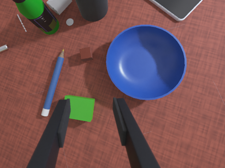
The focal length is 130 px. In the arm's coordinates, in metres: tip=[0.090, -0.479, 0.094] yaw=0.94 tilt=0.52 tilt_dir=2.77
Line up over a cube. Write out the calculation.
Cube: at (86, 54)
Going straight down, the gripper lands at: (103, 94)
Offset right in the image ≈ -0.031 m
Offset up in the image ≈ 0.084 m
Image right, in the arm's axes = (cos(yaw), sin(yaw)) = (cos(0.94), sin(0.94)) = (0.590, 0.808)
Image up, in the arm's axes = (-sin(yaw), cos(yaw)) = (-0.808, 0.590)
Move = offset right × image right + offset up × image up = -0.031 × (0.590, 0.808) + 0.084 × (-0.808, 0.590) = (-0.086, 0.025) m
Goal = tip + move = (0.090, -0.479) + (-0.086, 0.025) = (0.004, -0.454) m
Length of the move = √((-0.086)² + 0.025²) = 0.090 m
Lined up before moving (within 0.02 m)? 0.090 ≥ 0.02, so no
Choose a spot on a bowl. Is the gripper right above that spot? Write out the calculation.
Bowl: at (146, 62)
Going straight down, the gripper lands at: (103, 94)
Offset right in the image ≈ 0.090 m
Offset up in the image ≈ 0.065 m
Image right, in the arm's axes = (cos(yaw), sin(yaw)) = (cos(0.94), sin(0.94)) = (0.590, 0.808)
Image up, in the arm's axes = (-sin(yaw), cos(yaw)) = (-0.808, 0.590)
Move = offset right × image right + offset up × image up = 0.090 × (0.590, 0.808) + 0.065 × (-0.808, 0.590) = (0.001, 0.111) m
Goal = tip + move = (0.090, -0.479) + (0.001, 0.111) = (0.091, -0.368) m
Length of the move = √(0.001² + 0.111²) = 0.111 m
Lined up (within 0.02 m)? 0.111 ≥ 0.02, so no
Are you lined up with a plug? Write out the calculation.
Plug: at (60, 1)
Going straight down, the gripper lands at: (103, 94)
Offset right in the image ≈ -0.089 m
Offset up in the image ≈ 0.209 m
Image right, in the arm's axes = (cos(yaw), sin(yaw)) = (cos(0.94), sin(0.94)) = (0.590, 0.808)
Image up, in the arm's axes = (-sin(yaw), cos(yaw)) = (-0.808, 0.590)
Move = offset right × image right + offset up × image up = -0.089 × (0.590, 0.808) + 0.209 × (-0.808, 0.590) = (-0.221, 0.051) m
Goal = tip + move = (0.090, -0.479) + (-0.221, 0.051) = (-0.131, -0.428) m
Length of the move = √((-0.221)² + 0.051²) = 0.227 m
Lined up (within 0.02 m)? 0.227 ≥ 0.02, so no
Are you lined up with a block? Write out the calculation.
Block: at (81, 108)
Going straight down, the gripper lands at: (103, 94)
Offset right in the image ≈ -0.041 m
Offset up in the image ≈ -0.024 m
Image right, in the arm's axes = (cos(yaw), sin(yaw)) = (cos(0.94), sin(0.94)) = (0.590, 0.808)
Image up, in the arm's axes = (-sin(yaw), cos(yaw)) = (-0.808, 0.590)
Move = offset right × image right + offset up × image up = -0.041 × (0.590, 0.808) + (-0.024) × (-0.808, 0.590) = (-0.005, -0.047) m
Goal = tip + move = (0.090, -0.479) + (-0.005, -0.047) = (0.085, -0.526) m
Length of the move = √((-0.005)² + (-0.047)²) = 0.047 m
Lined up (within 0.02 m)? 0.047 ≥ 0.02, so no
